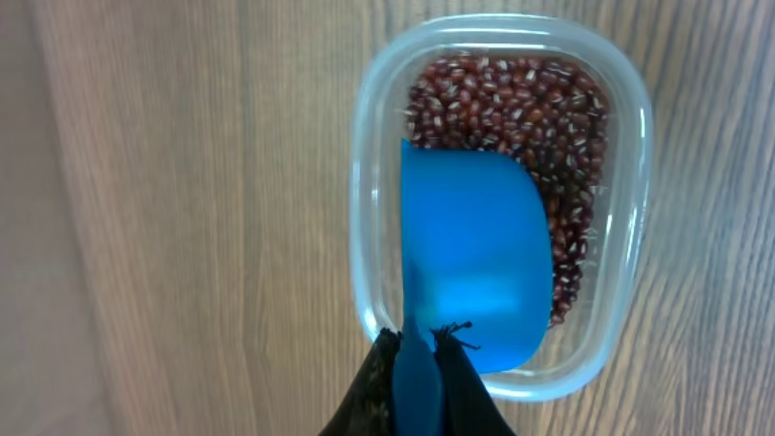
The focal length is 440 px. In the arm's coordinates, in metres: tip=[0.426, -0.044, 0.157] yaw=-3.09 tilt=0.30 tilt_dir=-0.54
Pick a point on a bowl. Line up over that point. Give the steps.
Bowl: pixel (565, 364)
Spot straight below the gripper: (503, 183)
Offset right in the image ≈ 0.037 m
Offset up in the image ≈ -0.063 m
Image right, in the arm's axes = (cos(yaw), sin(yaw)) = (cos(-3.09), sin(-3.09)) = (-0.999, -0.052)
Image up, in the arm's axes = (-sin(yaw), cos(yaw)) = (0.052, -0.999)
Move = offset right × image right + offset up × image up = 0.037 × (-0.999, -0.052) + (-0.063) × (0.052, -0.999) = (-0.040, 0.061) m
Goal = tip + move = (0.426, -0.044) + (-0.040, 0.061) = (0.386, 0.017) m
Length of the move = √((-0.040)² + 0.061²) = 0.073 m
Lined up already (within 0.02 m)? 0.073 ≥ 0.02, so no
